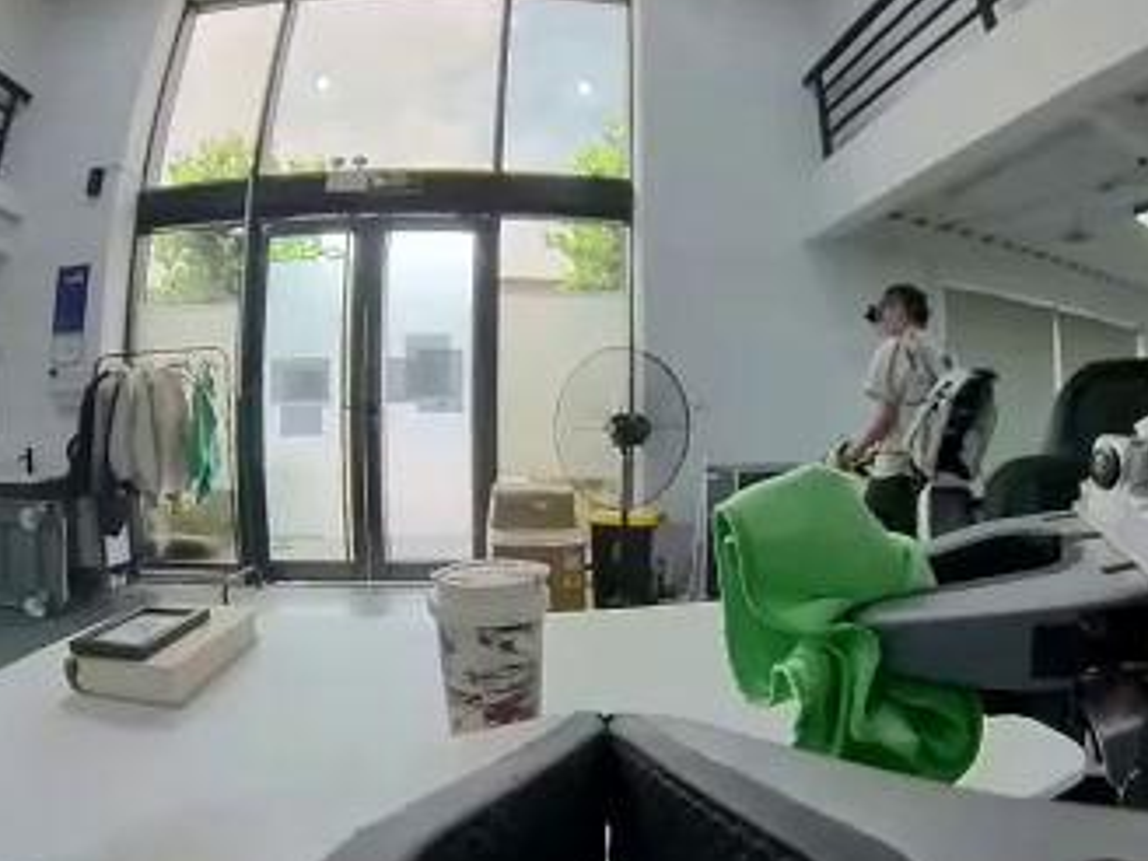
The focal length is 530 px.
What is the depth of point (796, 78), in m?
3.296
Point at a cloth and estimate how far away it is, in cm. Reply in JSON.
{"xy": [820, 621], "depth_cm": 17.4}
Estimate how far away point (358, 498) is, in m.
3.256
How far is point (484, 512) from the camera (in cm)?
337.7
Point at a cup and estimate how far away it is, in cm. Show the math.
Location: (491, 642)
Edges: (439, 649), (540, 649)
Apparent size = 540 - 439 = 101 px
Real size ≈ 7.1 cm
Depth = focal length * real size / apparent size = 530 * 7.1 / 101 = 37.3 cm
